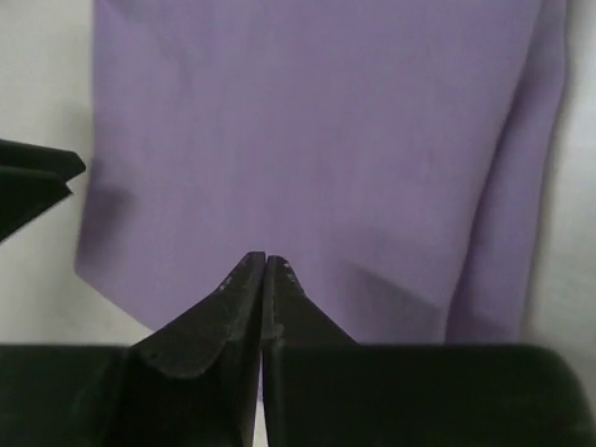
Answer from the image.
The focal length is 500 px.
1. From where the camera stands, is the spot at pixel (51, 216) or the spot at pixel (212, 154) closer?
the spot at pixel (212, 154)
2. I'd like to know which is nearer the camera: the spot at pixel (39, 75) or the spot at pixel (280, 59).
the spot at pixel (280, 59)
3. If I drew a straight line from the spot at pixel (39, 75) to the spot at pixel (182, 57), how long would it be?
21.2 centimetres
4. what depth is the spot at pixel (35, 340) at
47.3 centimetres
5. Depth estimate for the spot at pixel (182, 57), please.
27.3 centimetres
